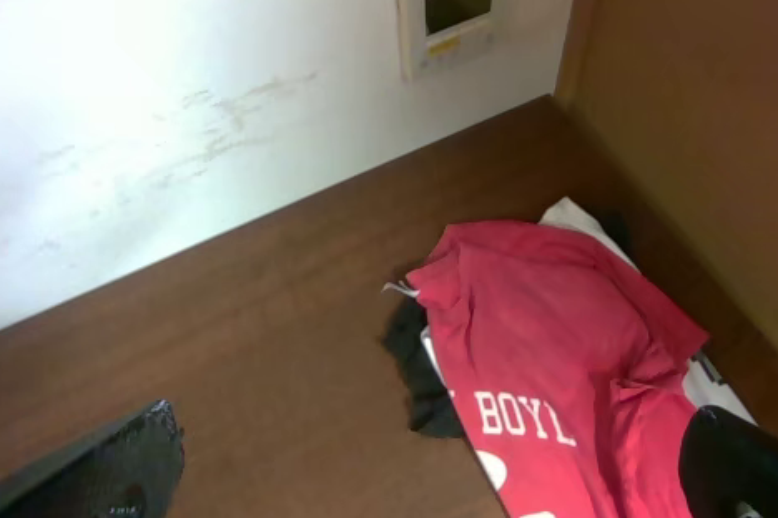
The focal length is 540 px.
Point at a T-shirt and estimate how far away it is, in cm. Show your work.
Location: (564, 341)
Endpoints: (444, 377), (680, 377)
Apparent size = 680 - 444 = 236 px
Actual size ~ 23.7 cm
Depth = focal length * actual size / apparent size = 540 * 23.7 / 236 = 54.2 cm
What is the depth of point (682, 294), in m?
0.629
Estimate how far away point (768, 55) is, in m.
0.483
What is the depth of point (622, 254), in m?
0.623
